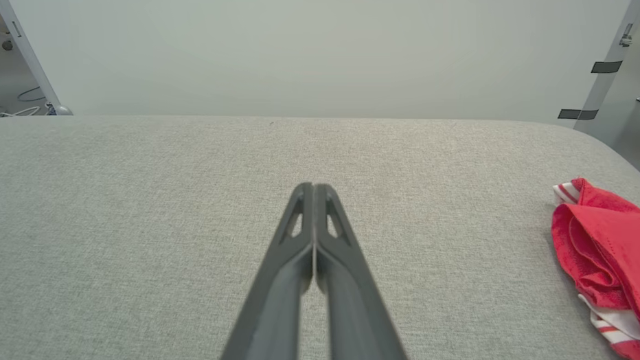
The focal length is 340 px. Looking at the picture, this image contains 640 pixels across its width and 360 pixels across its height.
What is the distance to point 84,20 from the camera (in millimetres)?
660

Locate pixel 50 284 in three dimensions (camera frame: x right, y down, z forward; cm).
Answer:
(-22.3, 8.7, 26.8)

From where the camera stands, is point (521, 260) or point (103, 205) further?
point (103, 205)

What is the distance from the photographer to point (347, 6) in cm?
57.7

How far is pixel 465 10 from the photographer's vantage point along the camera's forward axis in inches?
21.93

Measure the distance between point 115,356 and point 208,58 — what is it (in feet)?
1.947

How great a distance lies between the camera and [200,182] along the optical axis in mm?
364

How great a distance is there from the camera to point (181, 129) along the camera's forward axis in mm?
474

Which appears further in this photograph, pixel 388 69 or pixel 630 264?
pixel 388 69

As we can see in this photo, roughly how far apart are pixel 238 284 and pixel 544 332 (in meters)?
0.223

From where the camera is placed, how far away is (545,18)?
1.799 feet

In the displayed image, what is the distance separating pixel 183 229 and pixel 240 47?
0.463 metres

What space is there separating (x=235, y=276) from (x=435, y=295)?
0.156m

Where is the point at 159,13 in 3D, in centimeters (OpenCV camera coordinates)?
(-31.6, -32.9, 62.9)

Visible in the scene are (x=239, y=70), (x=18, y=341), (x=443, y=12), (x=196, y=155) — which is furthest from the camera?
(x=239, y=70)

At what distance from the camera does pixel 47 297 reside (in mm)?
260

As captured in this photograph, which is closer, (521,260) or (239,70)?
(521,260)

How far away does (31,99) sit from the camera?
151.4 cm

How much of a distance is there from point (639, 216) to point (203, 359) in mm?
369

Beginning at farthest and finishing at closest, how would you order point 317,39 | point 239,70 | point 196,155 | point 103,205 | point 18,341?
point 239,70 > point 317,39 > point 196,155 > point 103,205 > point 18,341

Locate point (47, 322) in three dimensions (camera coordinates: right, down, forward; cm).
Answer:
(-20.6, 10.8, 24.4)

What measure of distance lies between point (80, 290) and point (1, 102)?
1894 mm

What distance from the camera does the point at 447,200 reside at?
343mm
